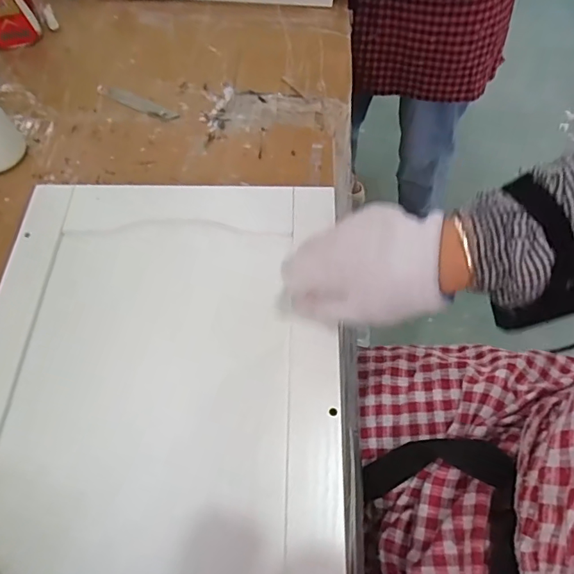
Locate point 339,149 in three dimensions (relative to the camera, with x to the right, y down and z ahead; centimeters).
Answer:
(6.0, -15.6, 54.1)

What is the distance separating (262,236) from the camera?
17.54 inches

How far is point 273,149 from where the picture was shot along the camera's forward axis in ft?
1.694

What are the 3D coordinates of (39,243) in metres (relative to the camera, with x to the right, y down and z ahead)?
(-0.231, -0.041, 0.443)

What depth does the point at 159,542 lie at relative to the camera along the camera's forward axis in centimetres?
34.0

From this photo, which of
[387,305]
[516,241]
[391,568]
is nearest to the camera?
[516,241]

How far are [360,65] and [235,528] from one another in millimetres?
834

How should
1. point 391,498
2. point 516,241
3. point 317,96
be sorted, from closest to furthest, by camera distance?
point 516,241 < point 391,498 < point 317,96

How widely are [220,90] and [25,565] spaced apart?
1.631 ft

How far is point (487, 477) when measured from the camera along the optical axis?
39.0 centimetres

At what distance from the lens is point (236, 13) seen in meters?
0.665

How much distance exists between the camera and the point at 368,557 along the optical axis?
475 mm

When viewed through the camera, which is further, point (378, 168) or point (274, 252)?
point (378, 168)

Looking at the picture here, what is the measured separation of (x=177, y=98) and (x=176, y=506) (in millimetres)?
436

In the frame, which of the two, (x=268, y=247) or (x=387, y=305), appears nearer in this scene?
(x=387, y=305)

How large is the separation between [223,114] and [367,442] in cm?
38.8

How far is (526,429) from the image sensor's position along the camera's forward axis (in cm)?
36.3

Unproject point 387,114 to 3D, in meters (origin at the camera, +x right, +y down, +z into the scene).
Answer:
(0.302, -0.516, 1.421)

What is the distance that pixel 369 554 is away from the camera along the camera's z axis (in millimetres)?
475

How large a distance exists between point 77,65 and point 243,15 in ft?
0.774

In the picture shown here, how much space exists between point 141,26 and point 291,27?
0.666ft

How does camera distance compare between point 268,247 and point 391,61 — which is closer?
point 268,247

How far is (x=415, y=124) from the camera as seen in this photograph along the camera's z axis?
3.311 ft
